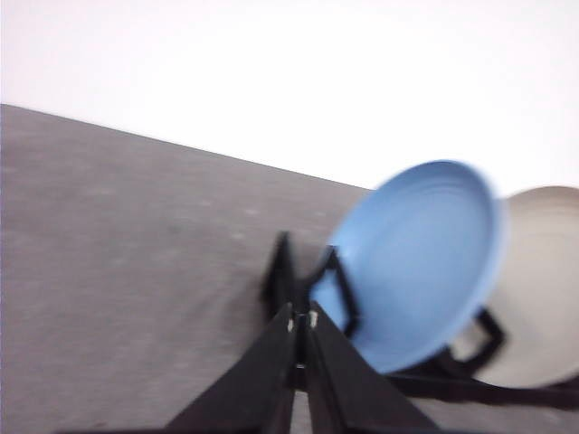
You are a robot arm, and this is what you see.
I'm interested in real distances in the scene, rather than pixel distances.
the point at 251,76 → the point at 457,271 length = 512 mm
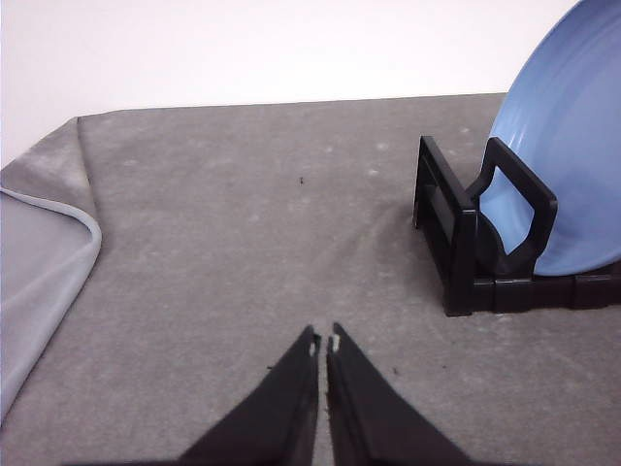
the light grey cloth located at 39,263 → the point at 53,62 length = 467 mm
